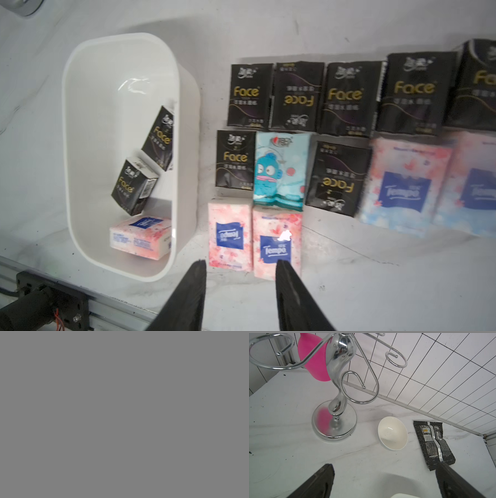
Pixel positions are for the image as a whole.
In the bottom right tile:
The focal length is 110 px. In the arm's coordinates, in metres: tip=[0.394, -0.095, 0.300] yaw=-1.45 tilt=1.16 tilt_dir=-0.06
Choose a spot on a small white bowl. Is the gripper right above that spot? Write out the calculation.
Small white bowl: at (392, 435)
Spot straight below the gripper: (343, 486)
Gap right in the image ≈ 0.159 m
Gap up in the image ≈ 0.162 m
Image right, in the arm's axes = (cos(yaw), sin(yaw)) = (cos(-1.45), sin(-1.45)) = (0.121, -0.993)
Image up, in the arm's axes = (-sin(yaw), cos(yaw)) = (0.993, 0.121)
Move = gap right × image right + gap up × image up = 0.159 × (0.121, -0.993) + 0.162 × (0.993, 0.121) = (0.180, -0.138) m
New position = tip + move = (0.394, -0.095) + (0.180, -0.138) = (0.574, -0.233) m
Distance to move = √(0.180² + (-0.138)²) = 0.227 m
Lined up (within 0.02 m)? 0.227 ≥ 0.02, so no
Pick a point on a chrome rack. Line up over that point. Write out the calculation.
Chrome rack: at (337, 376)
Spot straight below the gripper: (343, 486)
Gap right in the image ≈ -0.072 m
Gap up in the image ≈ 0.170 m
Image right, in the arm's axes = (cos(yaw), sin(yaw)) = (cos(-1.45), sin(-1.45)) = (0.121, -0.993)
Image up, in the arm's axes = (-sin(yaw), cos(yaw)) = (0.993, 0.121)
Move = gap right × image right + gap up × image up = -0.072 × (0.121, -0.993) + 0.170 × (0.993, 0.121) = (0.160, 0.092) m
New position = tip + move = (0.394, -0.095) + (0.160, 0.092) = (0.554, -0.003) m
Distance to move = √(0.160² + 0.092²) = 0.185 m
Already lined up (within 0.02 m)? 0.185 ≥ 0.02, so no
